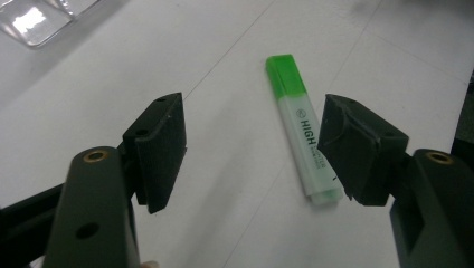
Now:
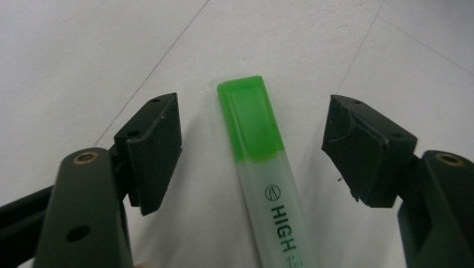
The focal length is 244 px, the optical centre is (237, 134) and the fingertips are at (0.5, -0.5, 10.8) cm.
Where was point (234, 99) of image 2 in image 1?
[277, 65]
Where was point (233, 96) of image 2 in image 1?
[277, 63]
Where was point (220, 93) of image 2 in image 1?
[268, 64]
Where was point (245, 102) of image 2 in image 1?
[284, 66]
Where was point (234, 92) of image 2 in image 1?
[277, 61]
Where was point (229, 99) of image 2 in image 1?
[274, 65]
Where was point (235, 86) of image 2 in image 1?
[278, 58]
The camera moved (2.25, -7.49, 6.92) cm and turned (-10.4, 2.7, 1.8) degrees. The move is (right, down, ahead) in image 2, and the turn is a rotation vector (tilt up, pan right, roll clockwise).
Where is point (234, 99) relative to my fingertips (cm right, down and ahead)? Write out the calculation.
Same point in image 1: (277, 65)
Lens distortion: small
Without the rotation = (277, 65) rotated by (10.4, -2.7, -1.8) degrees = (265, 13)
Shift in y = 13 - 99 = -86 px
Pixels from centre = 13 - 134 = -121 px
Depth = (focal length × move down - pixels from centre × move ahead) / shift = (244 × (-7.49) - (-121) × 6.92) / (-86) = (-1827.56 - (-837.32)) / (-86) = -990.24 / (-86) = 11.5 cm
Right of the camera = (x - centre x) × depth / focal length = (234 - 237) × 11.5 / 244 = -0.1 cm
Down from the camera = (y - centre y) × depth / focal length = (99 - 134) × 11.5 / 244 = -1.6 cm
Offset = (right, down, depth) - fingertips = (-0.1, -1.6, 11.5) - (0.5, -0.5, 10.8) = (-0.6, -1.1, 0.7) cm
Would the fingertips close on that exact spot? maybe
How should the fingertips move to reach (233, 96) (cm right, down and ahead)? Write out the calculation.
Same point in image 1: (277, 63)
Lens distortion: small
Without the rotation = (277, 63) rotated by (10.4, -2.7, -1.8) degrees = (265, 11)
Shift in y = 11 - 96 = -85 px
Pixels from centre = 11 - 134 = -123 px
Depth = (focal length × move down - pixels from centre × move ahead) / shift = (244 × (-7.49) - (-123) × 6.92) / (-85) = (-1827.56 - (-851.16)) / (-85) = -976.4 / (-85) = 11.5 cm
Right of the camera = (x - centre x) × depth / focal length = (233 - 237) × 11.5 / 244 = -0.2 cm
Down from the camera = (y - centre y) × depth / focal length = (96 - 134) × 11.5 / 244 = -1.8 cm
Offset = (right, down, depth) - fingertips = (-0.2, -1.8, 11.5) - (0.5, -0.5, 10.8) = (-0.7, -1.3, 0.7) cm
Would the fingertips close on that exact spot? maybe
